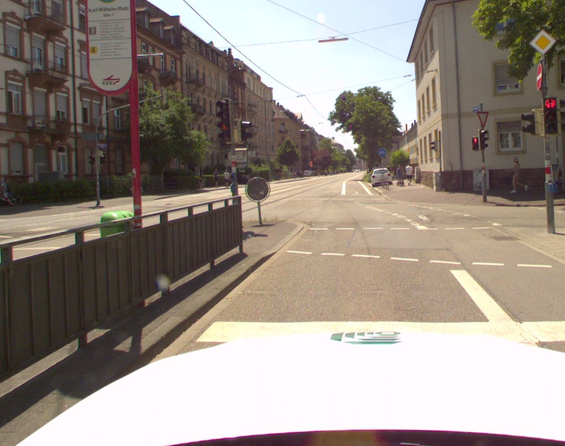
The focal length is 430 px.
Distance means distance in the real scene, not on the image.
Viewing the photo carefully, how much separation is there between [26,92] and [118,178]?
32.7ft

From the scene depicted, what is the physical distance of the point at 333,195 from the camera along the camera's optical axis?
25335 millimetres

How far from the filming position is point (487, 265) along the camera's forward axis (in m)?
6.45

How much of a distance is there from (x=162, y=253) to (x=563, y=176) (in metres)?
20.1

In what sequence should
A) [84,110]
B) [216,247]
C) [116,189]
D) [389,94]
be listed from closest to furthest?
[216,247]
[116,189]
[84,110]
[389,94]

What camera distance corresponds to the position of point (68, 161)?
3471cm

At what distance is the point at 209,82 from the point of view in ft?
201

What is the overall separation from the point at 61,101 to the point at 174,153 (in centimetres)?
877

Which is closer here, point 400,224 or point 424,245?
point 424,245

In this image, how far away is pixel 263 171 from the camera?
212 ft

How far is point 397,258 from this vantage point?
7.34 metres

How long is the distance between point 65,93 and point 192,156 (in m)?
10.2

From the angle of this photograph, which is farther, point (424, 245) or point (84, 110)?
point (84, 110)

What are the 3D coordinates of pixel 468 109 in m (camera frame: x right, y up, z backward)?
(9.79, 5.84, -20.78)

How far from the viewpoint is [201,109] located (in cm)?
5514

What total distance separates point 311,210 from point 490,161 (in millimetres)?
10868

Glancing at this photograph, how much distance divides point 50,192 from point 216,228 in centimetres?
2555

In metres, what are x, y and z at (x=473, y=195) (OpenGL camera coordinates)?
(9.05, 1.20, -19.12)

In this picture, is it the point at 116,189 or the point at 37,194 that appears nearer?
the point at 37,194

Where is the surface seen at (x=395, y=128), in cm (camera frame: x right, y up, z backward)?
(1673, 1360, -6002)

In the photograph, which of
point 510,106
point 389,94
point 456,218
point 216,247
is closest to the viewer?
point 216,247

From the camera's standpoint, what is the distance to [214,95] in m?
62.9

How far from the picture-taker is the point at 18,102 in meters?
30.3
